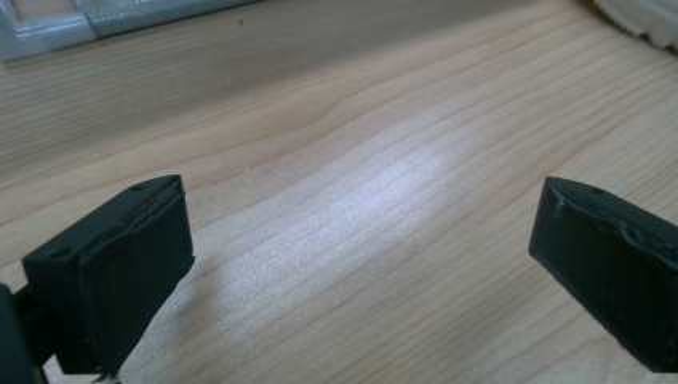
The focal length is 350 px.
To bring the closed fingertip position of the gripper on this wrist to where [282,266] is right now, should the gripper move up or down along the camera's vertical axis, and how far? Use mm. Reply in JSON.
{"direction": "down", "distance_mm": 18}

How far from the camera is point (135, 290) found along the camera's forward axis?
67mm

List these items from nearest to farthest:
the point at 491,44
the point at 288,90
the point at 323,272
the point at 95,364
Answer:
the point at 95,364 → the point at 323,272 → the point at 288,90 → the point at 491,44

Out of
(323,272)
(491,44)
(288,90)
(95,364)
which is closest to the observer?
(95,364)

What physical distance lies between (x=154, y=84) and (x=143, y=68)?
0.011m

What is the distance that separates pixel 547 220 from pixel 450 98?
100mm

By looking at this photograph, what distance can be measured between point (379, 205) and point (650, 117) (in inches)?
6.42

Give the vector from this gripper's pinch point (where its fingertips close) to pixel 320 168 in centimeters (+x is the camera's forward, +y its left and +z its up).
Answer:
(2.3, 1.7, 1.5)

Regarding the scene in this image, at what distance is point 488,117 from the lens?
0.163 m

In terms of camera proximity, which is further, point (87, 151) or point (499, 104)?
point (499, 104)

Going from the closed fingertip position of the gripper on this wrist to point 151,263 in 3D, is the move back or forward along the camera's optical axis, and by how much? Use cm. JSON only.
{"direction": "back", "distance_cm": 4.2}

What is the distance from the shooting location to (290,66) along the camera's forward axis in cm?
15.9

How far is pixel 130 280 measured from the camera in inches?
2.56

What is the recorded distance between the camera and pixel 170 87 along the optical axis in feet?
0.470

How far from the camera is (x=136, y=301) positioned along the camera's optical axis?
0.067 m

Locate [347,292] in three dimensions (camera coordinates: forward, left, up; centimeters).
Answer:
(11.4, -0.3, -3.3)

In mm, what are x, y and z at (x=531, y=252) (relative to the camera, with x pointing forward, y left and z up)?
(87, -49, -15)

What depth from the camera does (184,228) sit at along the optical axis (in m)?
0.083

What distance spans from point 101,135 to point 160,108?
2.3 centimetres

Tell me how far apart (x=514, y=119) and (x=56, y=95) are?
19.7 cm

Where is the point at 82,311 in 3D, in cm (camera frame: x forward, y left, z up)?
(5.5, 4.1, -1.9)

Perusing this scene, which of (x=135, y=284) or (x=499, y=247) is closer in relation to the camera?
(x=135, y=284)

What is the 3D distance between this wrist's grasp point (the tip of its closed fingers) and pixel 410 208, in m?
0.026

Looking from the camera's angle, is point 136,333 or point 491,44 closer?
point 136,333

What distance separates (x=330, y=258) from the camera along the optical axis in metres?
0.118

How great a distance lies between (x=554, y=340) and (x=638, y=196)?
8.7 cm

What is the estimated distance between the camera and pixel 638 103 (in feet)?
0.609
